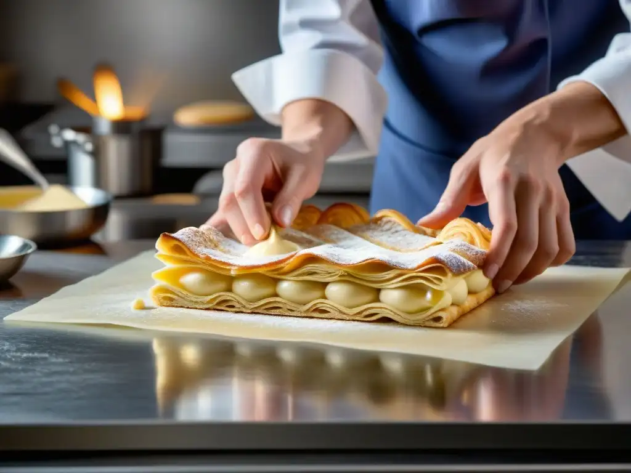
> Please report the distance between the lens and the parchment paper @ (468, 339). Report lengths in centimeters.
Roughly 77.2 cm.
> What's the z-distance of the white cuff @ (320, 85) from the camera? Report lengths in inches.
Somewhere near 43.0 in.
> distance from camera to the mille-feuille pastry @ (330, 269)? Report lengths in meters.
Approximately 0.813 m.
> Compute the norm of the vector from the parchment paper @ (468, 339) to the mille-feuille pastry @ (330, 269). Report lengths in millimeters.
About 98 mm apart.
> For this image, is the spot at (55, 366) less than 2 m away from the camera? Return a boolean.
true
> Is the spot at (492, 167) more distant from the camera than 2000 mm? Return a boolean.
false
